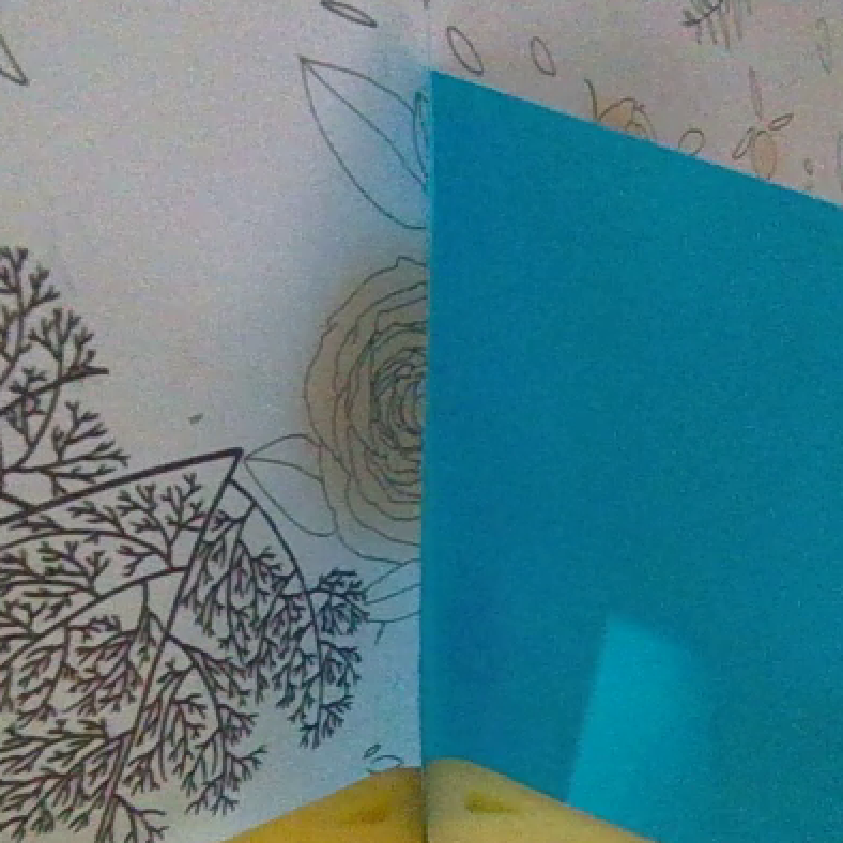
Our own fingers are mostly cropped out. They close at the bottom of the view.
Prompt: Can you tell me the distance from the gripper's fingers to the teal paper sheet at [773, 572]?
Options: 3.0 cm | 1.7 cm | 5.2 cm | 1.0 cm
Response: 5.2 cm

